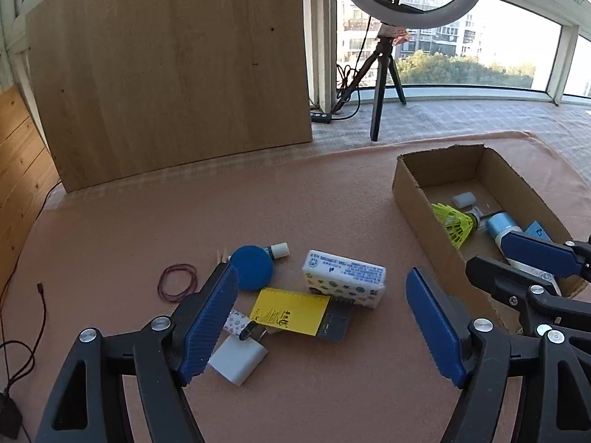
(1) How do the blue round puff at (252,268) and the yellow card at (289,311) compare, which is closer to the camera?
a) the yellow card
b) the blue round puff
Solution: a)
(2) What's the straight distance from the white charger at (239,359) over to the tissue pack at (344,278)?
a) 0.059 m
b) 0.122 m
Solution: b)
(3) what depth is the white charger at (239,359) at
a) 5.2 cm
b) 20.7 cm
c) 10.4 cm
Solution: b)
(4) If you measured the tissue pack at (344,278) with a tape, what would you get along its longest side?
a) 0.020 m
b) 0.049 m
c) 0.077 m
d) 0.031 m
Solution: c)
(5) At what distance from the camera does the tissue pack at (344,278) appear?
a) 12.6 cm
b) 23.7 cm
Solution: b)
